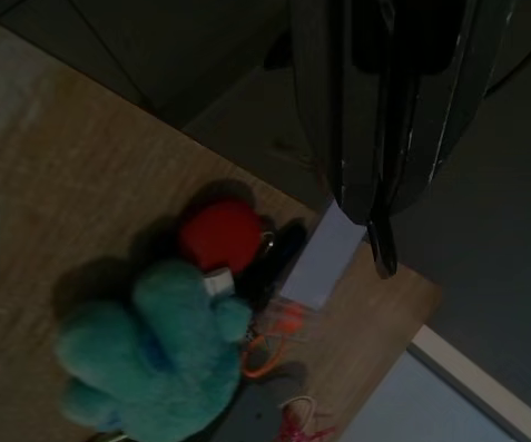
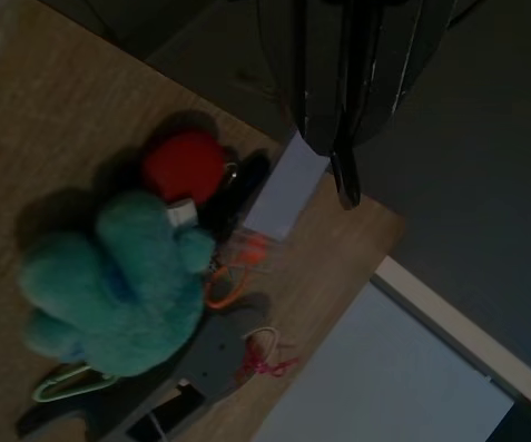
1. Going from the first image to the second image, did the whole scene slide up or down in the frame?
Up.
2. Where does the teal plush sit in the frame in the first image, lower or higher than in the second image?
Lower.
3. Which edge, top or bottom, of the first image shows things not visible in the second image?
Top.
